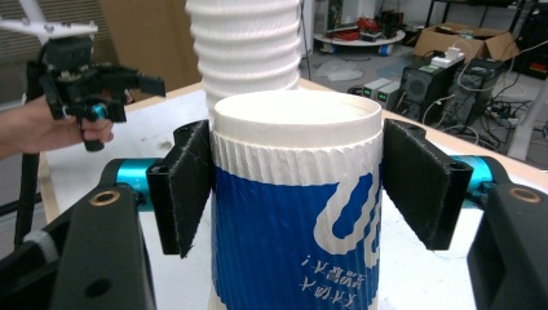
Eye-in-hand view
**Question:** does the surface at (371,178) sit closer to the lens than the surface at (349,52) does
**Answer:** Yes.

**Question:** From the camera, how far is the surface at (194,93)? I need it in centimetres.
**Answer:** 65.4

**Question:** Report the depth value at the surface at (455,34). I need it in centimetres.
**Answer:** 232.5

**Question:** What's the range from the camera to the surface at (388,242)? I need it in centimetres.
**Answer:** 30.9

